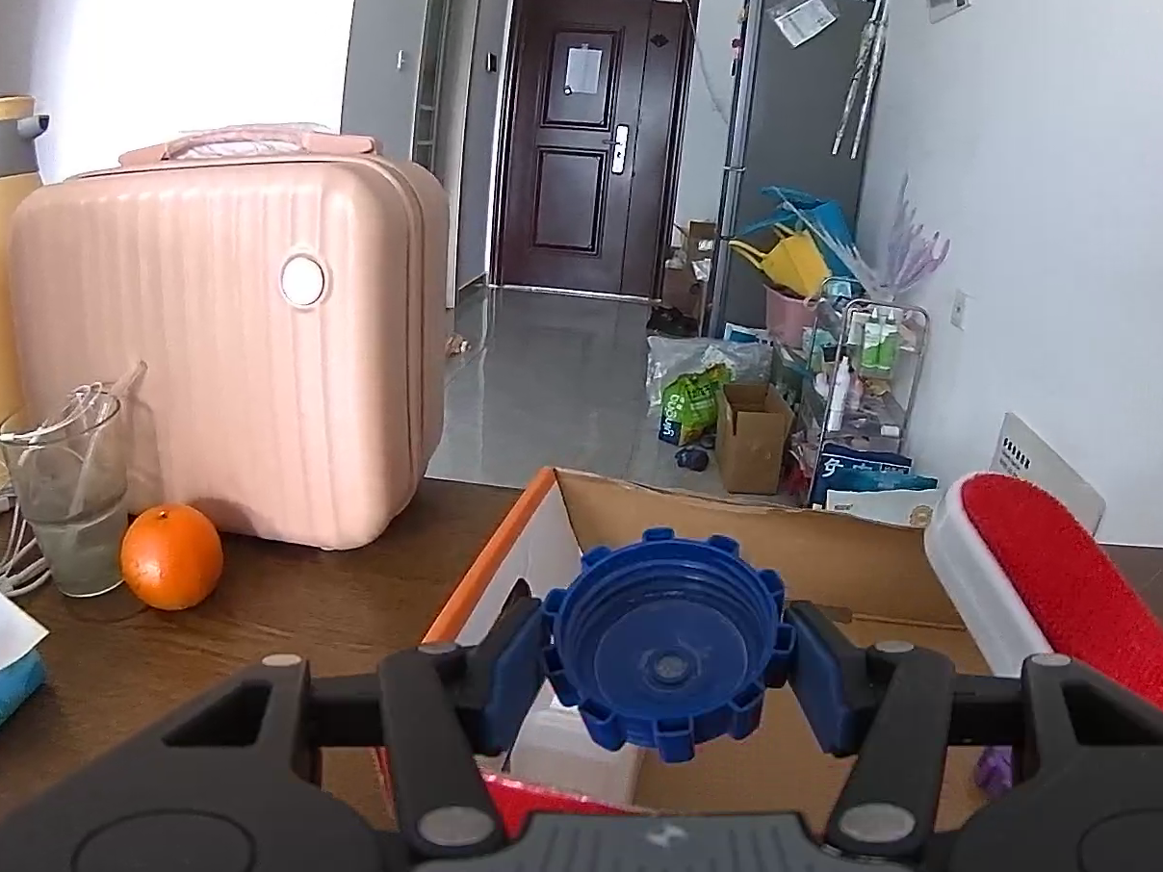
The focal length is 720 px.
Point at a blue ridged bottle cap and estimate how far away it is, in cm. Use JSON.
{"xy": [670, 638], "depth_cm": 14.9}
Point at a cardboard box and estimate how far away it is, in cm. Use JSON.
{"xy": [873, 581], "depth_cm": 41.2}
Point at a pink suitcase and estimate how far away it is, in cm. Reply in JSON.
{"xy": [274, 291], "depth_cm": 33.5}
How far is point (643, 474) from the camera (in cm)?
236.7
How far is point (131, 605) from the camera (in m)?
0.328
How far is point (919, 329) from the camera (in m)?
1.911
